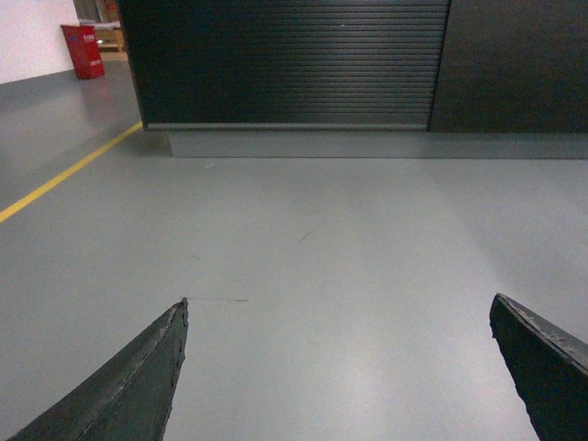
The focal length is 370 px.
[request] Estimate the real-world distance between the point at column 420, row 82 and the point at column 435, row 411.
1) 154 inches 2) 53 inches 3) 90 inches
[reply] 2) 53 inches
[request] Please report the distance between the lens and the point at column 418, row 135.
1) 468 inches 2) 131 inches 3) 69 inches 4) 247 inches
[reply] 3) 69 inches
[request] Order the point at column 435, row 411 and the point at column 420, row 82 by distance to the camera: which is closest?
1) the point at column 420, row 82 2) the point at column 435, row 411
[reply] 2) the point at column 435, row 411
